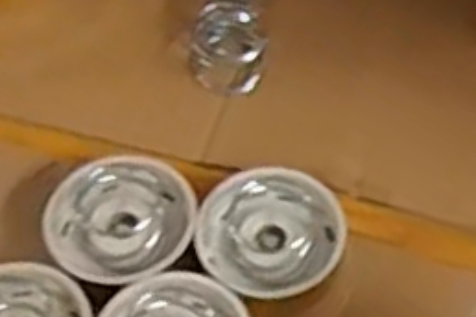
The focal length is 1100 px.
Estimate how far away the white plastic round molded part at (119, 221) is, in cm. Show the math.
Edges: (40, 221), (194, 221)
Actual size ≈ 7.1 cm
Size in pixels = 194 - 40 = 154 px
Depth = focal length · actual size / size in pixels = 1100 · 7.1 / 154 = 50.7 cm
